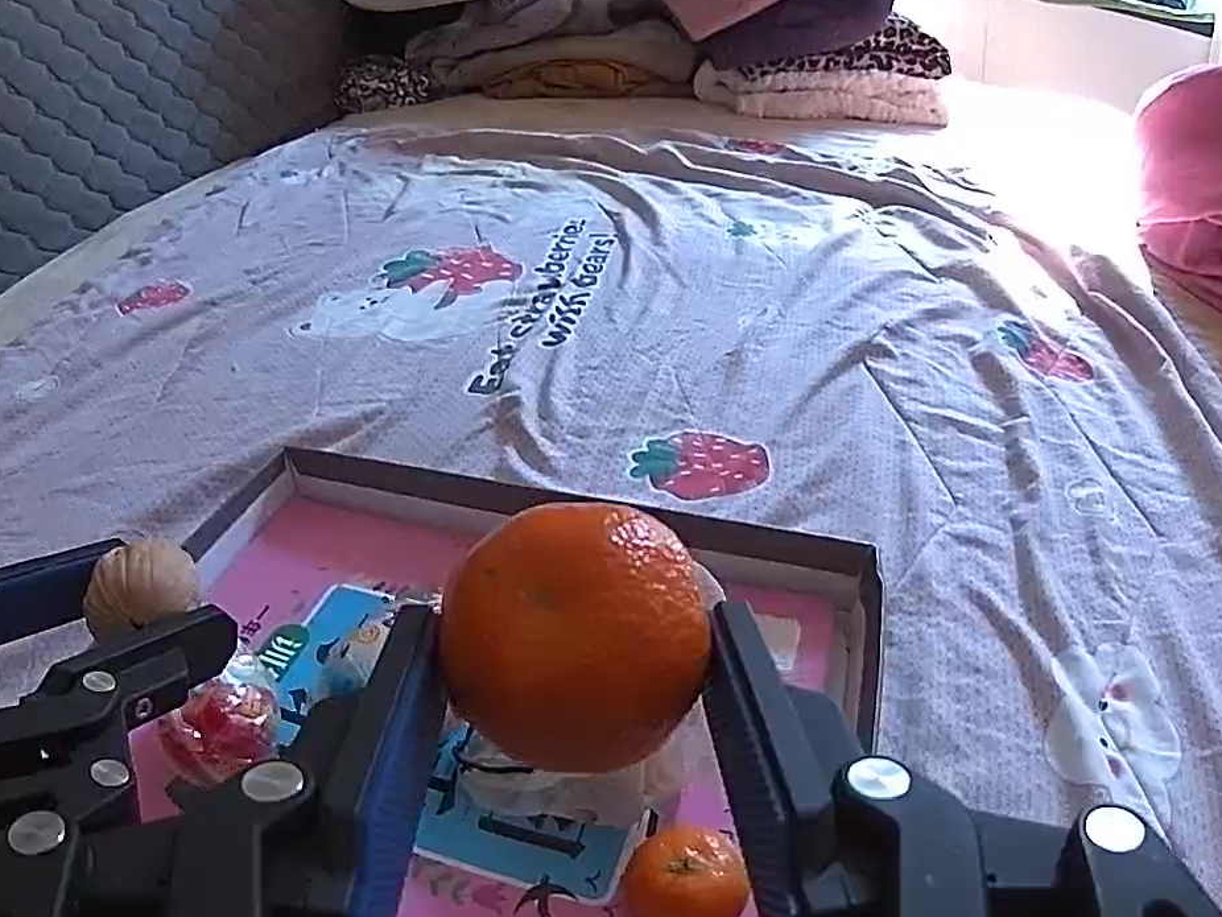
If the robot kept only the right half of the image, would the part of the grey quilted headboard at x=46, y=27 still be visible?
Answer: No
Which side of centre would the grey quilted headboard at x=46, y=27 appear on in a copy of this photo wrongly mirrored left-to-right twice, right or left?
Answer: Left
